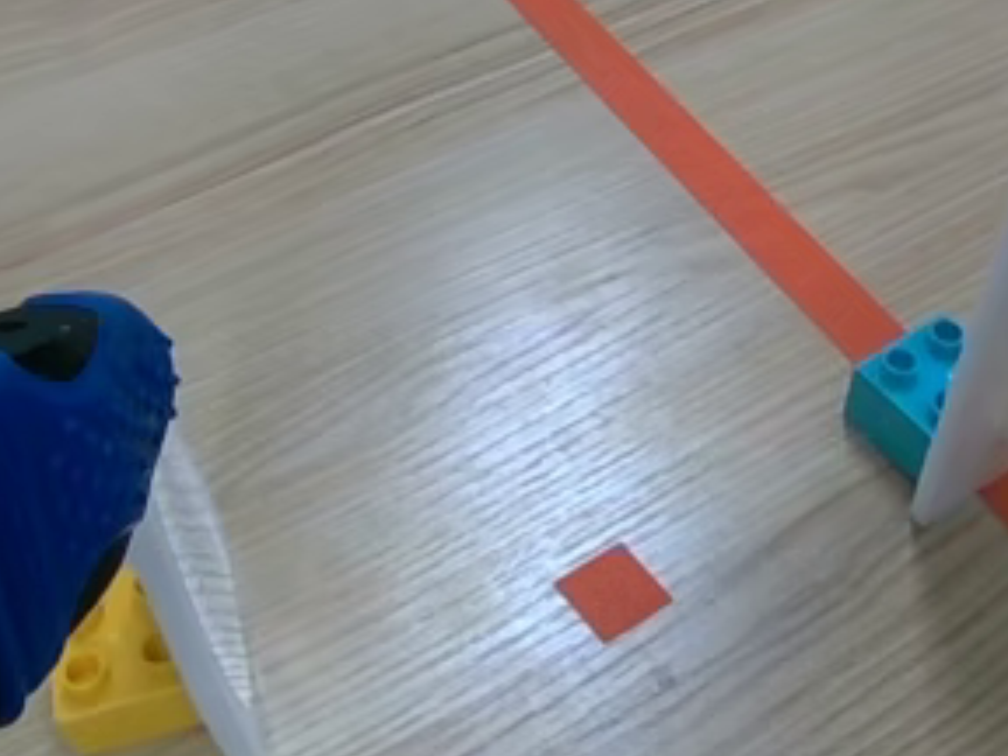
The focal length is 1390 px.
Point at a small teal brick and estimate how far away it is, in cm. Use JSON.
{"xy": [901, 390], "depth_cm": 33.6}
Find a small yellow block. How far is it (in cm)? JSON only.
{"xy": [113, 691], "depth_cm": 28.3}
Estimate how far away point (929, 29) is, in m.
0.458
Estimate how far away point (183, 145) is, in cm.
41.4
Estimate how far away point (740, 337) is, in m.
0.370
